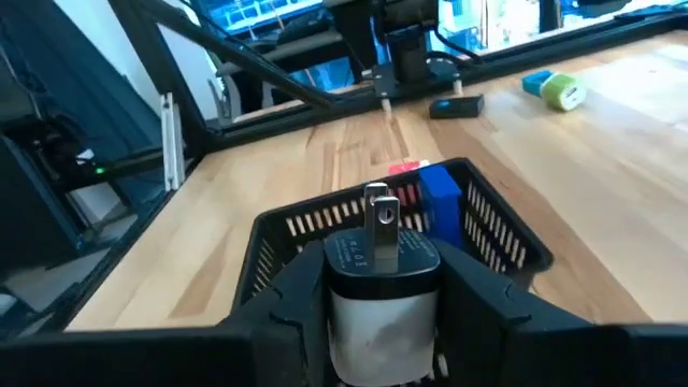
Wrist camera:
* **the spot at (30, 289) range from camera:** 2.068 metres
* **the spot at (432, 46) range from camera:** 0.549 metres
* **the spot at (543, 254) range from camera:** 0.150 metres
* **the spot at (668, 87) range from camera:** 0.352 metres
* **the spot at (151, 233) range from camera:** 0.388 metres
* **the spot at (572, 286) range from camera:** 0.196 metres
